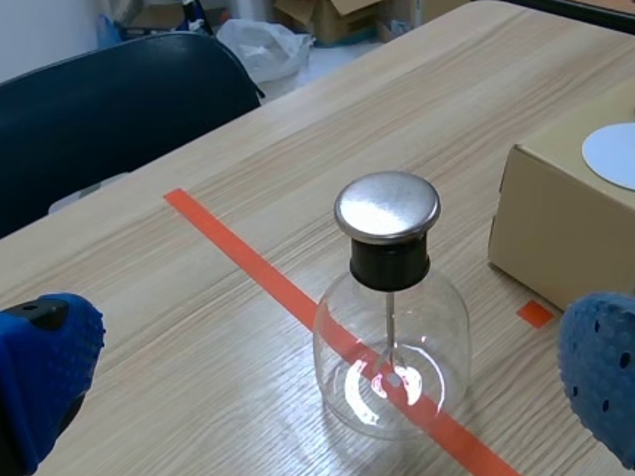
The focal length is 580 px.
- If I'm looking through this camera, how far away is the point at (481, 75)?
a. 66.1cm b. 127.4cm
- a. 66.1cm
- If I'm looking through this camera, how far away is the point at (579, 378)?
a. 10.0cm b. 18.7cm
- a. 10.0cm
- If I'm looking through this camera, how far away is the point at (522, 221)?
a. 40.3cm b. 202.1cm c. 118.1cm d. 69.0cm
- a. 40.3cm
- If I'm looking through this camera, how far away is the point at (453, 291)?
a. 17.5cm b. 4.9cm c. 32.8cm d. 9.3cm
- c. 32.8cm
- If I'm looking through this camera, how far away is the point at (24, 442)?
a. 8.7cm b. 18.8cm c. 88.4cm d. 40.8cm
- a. 8.7cm
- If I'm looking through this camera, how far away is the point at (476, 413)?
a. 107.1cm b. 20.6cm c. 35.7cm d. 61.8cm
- c. 35.7cm
